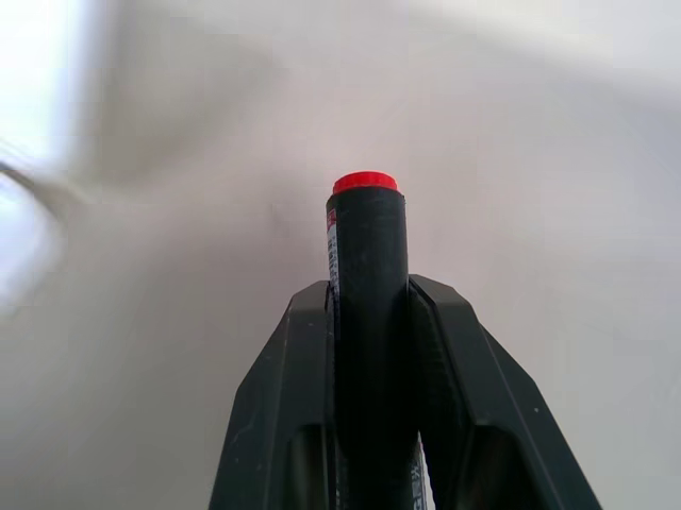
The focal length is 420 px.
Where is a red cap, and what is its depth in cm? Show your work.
Position in the image: (360, 180)
Endpoints: (336, 183), (395, 180)
Size in pixels = √((395 - 336)² + (183 - 180)²) = 59 px
True size ≈ 1.4 cm
Depth = focal length · true size / size in pixels = 420 · 1.4 / 59 = 10.0 cm
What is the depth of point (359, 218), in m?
0.088
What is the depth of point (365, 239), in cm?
8.6
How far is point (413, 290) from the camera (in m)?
0.084
